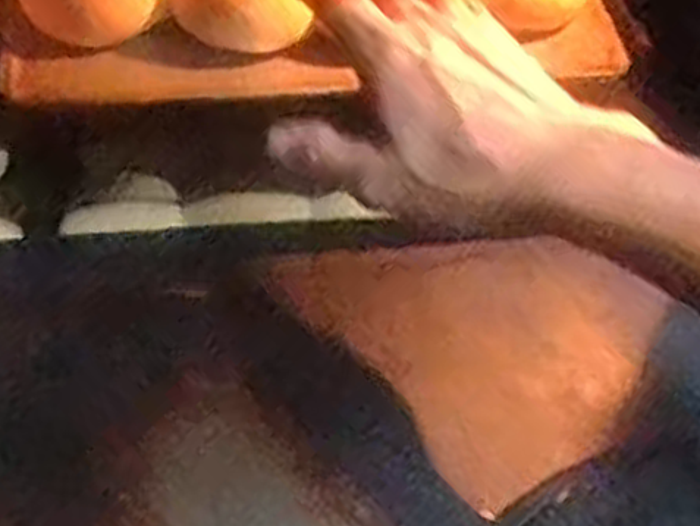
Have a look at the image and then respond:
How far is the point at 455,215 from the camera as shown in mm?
427

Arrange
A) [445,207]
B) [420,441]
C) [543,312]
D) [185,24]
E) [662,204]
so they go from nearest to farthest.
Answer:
[662,204] < [445,207] < [420,441] < [543,312] < [185,24]

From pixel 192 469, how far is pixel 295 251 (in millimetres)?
139

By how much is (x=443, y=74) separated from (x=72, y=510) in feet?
0.733

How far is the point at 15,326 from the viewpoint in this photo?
51.5cm

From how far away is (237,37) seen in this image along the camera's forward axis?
583 millimetres

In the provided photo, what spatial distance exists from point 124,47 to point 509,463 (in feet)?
0.985

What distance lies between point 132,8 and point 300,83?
98mm

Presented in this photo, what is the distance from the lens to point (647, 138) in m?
0.418

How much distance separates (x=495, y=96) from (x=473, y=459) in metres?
0.150

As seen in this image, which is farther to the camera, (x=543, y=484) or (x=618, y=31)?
(x=618, y=31)

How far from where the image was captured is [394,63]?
1.437ft

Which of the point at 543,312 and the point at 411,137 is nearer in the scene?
the point at 411,137

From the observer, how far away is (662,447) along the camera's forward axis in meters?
0.469

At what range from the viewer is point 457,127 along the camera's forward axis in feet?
1.378

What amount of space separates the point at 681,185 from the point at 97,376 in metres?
0.259

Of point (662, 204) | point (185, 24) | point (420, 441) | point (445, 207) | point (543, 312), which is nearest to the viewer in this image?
point (662, 204)

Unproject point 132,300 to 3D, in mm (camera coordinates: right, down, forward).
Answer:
(-103, 18, 528)

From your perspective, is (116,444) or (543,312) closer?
(116,444)

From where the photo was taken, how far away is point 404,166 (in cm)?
43.3

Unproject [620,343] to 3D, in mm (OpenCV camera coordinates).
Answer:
(122, 36, 512)

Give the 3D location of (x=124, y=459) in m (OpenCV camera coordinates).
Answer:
(-0.093, 0.080, 0.458)

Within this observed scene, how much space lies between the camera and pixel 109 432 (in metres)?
0.468
